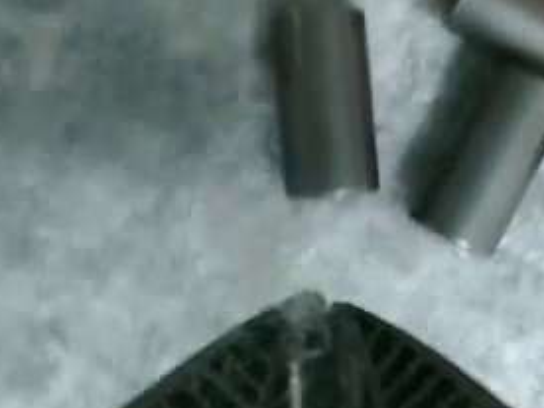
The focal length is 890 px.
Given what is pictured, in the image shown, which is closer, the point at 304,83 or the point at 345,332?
the point at 345,332

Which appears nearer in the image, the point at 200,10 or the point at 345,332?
the point at 345,332

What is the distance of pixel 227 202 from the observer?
17.0 centimetres

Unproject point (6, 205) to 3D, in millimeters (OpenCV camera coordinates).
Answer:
(-48, 0, 170)

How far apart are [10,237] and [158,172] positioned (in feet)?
0.093

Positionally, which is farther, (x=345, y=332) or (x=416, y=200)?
(x=416, y=200)

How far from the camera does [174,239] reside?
6.69 inches

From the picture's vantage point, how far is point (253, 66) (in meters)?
0.169

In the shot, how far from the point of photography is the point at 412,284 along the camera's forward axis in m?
0.171

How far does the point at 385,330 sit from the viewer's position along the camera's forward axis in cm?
11.8

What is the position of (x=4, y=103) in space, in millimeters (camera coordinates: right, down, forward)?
(-48, -19, 169)

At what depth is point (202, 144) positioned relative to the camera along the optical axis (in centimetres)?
17.0

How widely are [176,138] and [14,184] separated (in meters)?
0.030

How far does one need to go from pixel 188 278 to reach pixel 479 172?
58 mm

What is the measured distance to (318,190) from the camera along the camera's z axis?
0.155 m

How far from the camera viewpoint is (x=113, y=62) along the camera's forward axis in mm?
169

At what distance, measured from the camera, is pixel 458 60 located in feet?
0.556

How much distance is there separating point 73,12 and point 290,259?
0.200ft

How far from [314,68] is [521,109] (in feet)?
0.125

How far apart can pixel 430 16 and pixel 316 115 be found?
3.4 centimetres

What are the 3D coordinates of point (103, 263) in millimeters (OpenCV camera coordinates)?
(-31, 11, 170)
